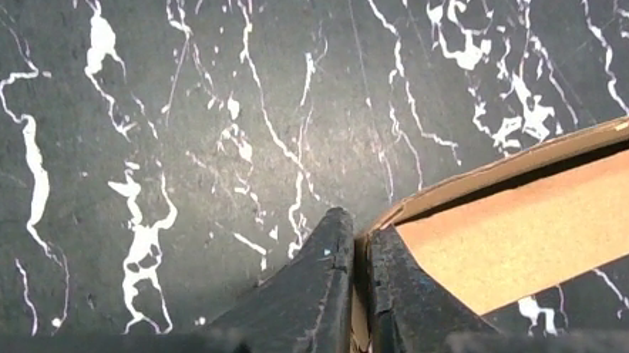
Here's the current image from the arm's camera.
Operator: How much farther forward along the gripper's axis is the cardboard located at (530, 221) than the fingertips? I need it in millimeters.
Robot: 17
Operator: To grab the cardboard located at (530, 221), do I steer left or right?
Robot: right
